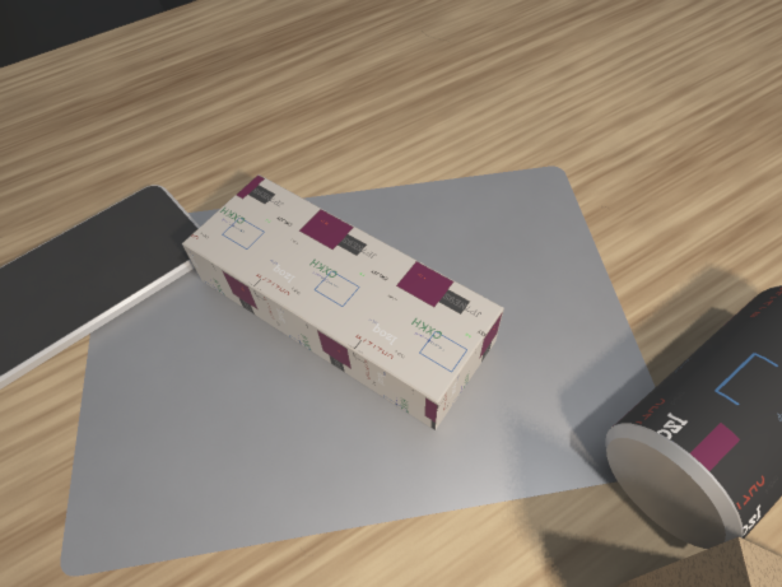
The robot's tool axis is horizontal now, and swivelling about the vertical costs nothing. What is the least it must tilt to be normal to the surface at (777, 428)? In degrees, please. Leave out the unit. 70
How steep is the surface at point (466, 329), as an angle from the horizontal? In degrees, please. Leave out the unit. 0
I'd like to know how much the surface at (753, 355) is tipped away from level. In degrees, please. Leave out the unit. 25
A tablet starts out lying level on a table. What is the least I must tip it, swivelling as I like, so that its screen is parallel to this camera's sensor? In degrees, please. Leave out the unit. 33
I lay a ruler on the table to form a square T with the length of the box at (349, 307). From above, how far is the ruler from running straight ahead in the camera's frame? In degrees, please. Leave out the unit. 35
